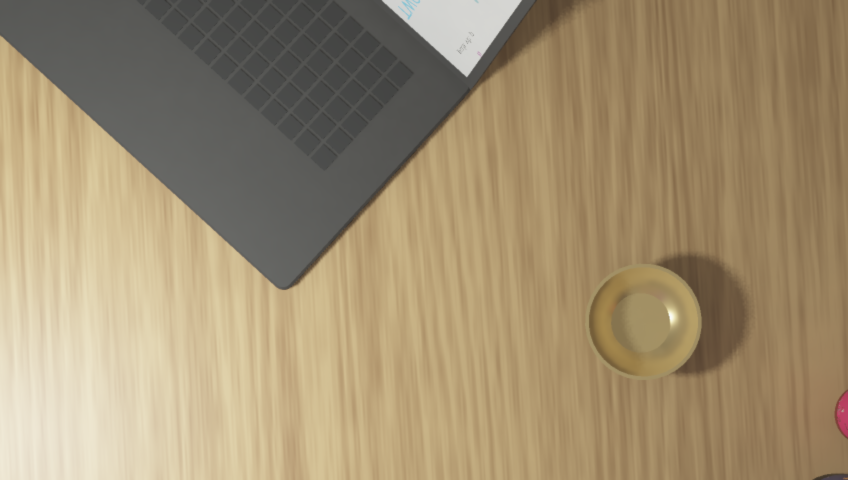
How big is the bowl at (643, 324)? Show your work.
Real size ≈ 9.6 cm
Endpoints: (643, 264), (643, 379)
Apparent size = 379 - 264 = 115 px
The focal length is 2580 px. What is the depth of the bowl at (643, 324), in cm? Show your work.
Distance = focal length × real size / apparent size = 2580 × 9.6 / 115 = 215.4 cm
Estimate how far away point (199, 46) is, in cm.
218.1
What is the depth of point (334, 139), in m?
2.174
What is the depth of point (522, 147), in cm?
218.6
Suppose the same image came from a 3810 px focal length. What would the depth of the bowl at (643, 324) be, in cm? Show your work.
Distance = focal length × real size / apparent size = 3810 × 9.6 / 115 = 318.1 cm
